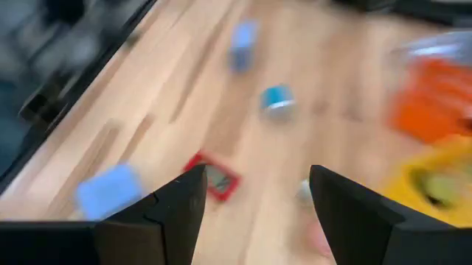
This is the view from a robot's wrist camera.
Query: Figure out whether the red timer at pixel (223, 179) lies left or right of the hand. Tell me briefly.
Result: Horizontally, the red timer at pixel (223, 179) is offset from the gripper to the left.
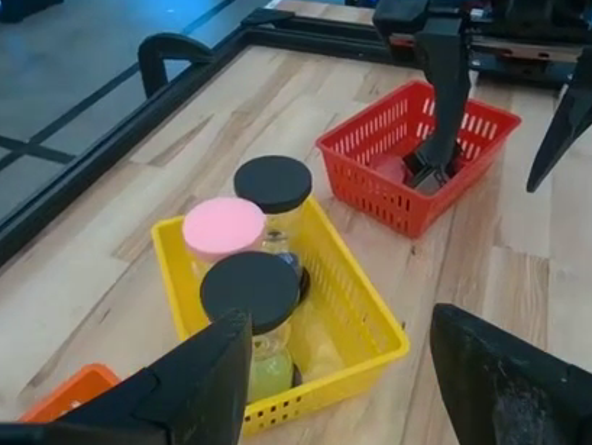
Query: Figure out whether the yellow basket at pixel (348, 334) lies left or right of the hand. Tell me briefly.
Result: Horizontally, the yellow basket at pixel (348, 334) is offset from the gripper to the right.
